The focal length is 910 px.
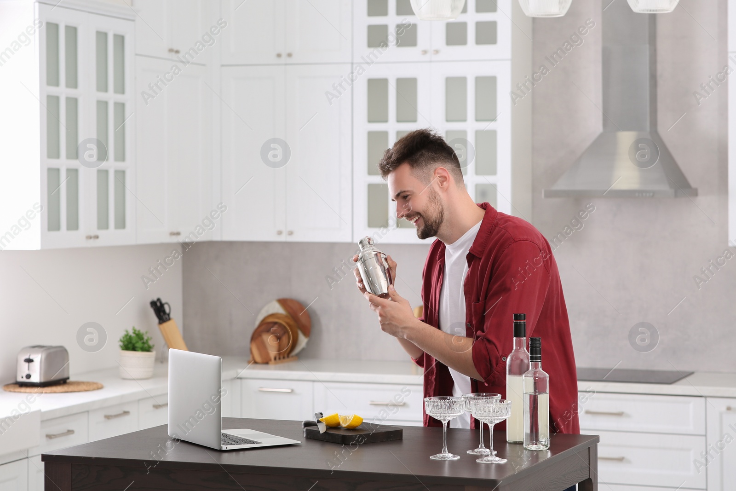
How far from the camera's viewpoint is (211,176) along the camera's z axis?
4535 millimetres

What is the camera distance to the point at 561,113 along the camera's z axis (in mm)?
4441

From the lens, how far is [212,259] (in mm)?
5000

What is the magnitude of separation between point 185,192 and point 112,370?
93 centimetres

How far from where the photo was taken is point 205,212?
452 cm

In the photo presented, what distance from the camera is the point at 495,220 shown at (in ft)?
8.12

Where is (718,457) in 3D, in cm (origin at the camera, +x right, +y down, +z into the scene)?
(144, 87, 373)

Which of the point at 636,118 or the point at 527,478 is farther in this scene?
the point at 636,118

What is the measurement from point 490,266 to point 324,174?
212cm

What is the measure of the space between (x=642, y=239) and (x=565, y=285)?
16.7 inches

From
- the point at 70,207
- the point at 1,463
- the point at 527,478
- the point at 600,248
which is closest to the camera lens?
the point at 527,478

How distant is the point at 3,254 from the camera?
3803 millimetres

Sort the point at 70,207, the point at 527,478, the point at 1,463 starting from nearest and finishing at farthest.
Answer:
the point at 527,478 → the point at 1,463 → the point at 70,207

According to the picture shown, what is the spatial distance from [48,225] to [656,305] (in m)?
2.76

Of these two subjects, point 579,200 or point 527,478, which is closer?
point 527,478

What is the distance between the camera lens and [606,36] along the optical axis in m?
4.27

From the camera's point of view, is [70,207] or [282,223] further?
[282,223]

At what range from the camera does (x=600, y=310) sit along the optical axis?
14.4 ft

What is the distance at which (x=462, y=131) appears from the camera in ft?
13.7

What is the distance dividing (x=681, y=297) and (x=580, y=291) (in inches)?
18.3

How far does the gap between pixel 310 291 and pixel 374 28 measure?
55.9 inches

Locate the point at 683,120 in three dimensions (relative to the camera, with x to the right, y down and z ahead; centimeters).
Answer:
(148, -59, 426)

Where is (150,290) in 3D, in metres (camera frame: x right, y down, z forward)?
(-1.14, 0.23, 4.77)
